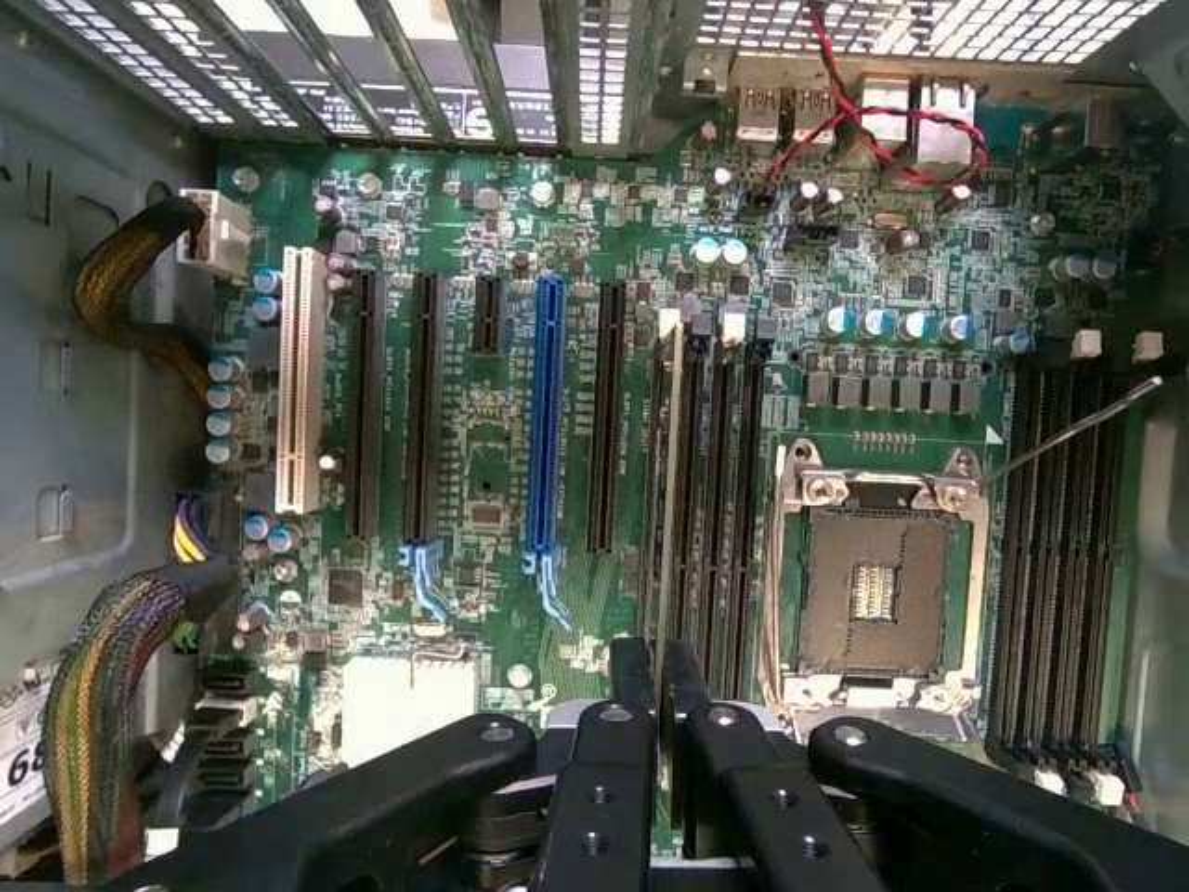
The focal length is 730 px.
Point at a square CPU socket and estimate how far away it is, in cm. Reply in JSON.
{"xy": [877, 565], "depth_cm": 24.9}
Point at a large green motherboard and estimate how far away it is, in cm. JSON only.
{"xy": [361, 668], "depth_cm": 24.5}
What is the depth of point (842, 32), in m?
0.194
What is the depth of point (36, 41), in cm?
17.4
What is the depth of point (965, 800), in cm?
8.6
